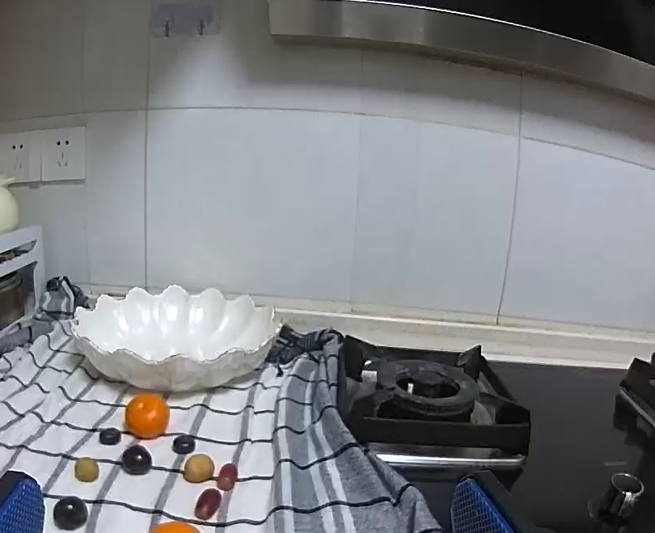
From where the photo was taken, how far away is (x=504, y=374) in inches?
27.40

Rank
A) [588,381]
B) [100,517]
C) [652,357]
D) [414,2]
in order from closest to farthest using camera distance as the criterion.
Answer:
[100,517] → [414,2] → [652,357] → [588,381]

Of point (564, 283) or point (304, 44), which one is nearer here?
point (304, 44)

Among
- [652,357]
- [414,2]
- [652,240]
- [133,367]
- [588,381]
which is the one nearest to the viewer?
[133,367]

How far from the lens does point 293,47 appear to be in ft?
2.323

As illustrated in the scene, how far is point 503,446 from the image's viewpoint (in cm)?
46.1

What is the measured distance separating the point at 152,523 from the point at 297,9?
0.609 meters

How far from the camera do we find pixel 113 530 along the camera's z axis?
31.7cm

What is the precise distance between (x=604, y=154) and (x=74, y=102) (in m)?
0.884

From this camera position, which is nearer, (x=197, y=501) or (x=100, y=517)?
(x=100, y=517)

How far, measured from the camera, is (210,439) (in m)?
0.470

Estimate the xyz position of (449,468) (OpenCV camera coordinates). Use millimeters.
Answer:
(125, 193, 452)

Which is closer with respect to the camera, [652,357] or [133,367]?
[133,367]

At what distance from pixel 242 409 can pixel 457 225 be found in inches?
17.45

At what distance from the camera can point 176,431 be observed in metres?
0.474

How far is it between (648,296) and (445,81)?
1.755 ft

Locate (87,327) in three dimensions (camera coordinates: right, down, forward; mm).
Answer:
(-319, 77, 609)

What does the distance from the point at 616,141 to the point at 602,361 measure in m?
0.382

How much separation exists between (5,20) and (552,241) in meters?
1.014

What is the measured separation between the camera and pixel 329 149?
0.743 metres

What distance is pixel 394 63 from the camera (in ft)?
2.349

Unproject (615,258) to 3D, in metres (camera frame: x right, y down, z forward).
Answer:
(0.517, -0.029, 0.784)

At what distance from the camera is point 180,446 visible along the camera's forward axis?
0.438 metres
